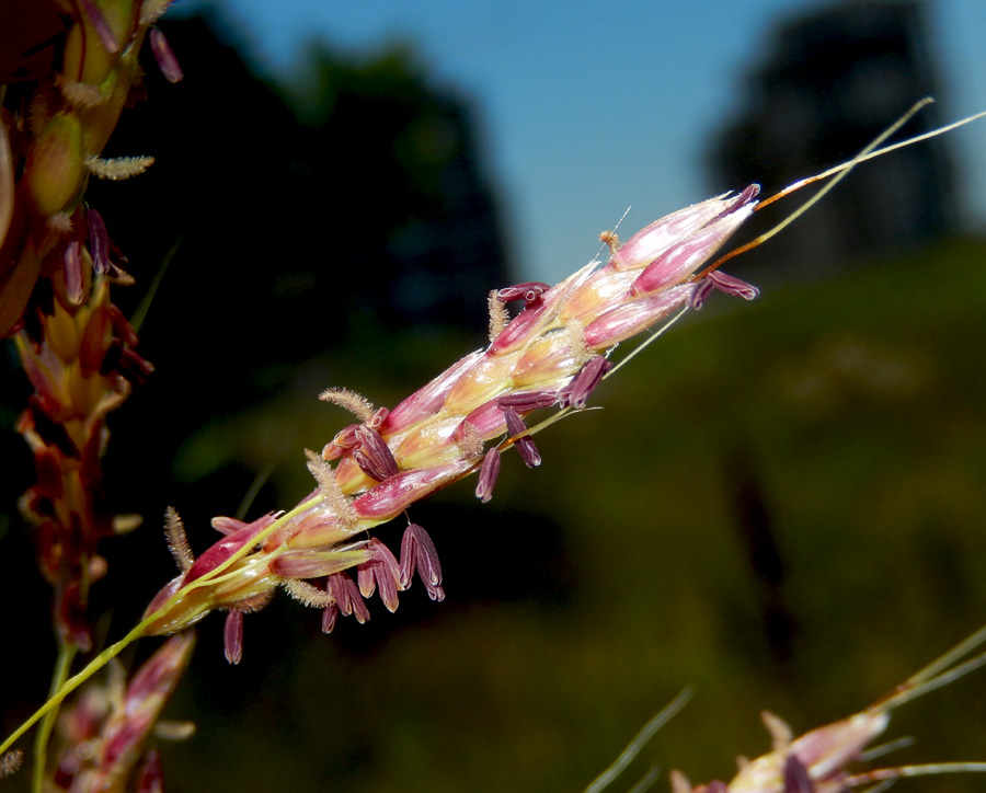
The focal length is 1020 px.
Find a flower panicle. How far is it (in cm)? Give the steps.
Position in the image: (449, 431)
Edges: (156, 632), (756, 194)
Span in pixels = √((756 - 156)² + (632 - 194)²) = 743 px
Real span ≈ 2.4 cm
Distance from the camera = focal length × real span / span in pixels = 1020 × 2.4 / 743 = 3.3 cm
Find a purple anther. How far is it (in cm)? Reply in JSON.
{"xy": [421, 561], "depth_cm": 3.7}
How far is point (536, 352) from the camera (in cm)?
3.2
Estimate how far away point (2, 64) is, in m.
0.030
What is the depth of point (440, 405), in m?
0.034
